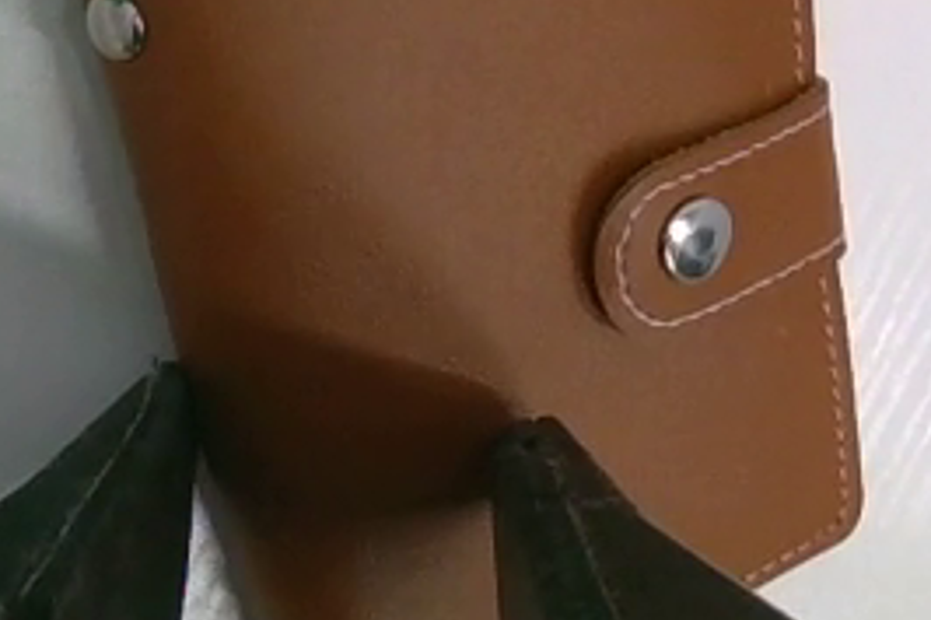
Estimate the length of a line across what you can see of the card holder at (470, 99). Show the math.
Physical size: about 7.7 cm
Edge pixels: (174, 322), (835, 182)
Size in the image = sqrt((835 - 174)^2 + (322 - 182)^2) = 676 px
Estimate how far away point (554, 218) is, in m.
0.144
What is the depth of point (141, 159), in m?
0.134
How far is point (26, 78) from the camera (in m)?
0.136
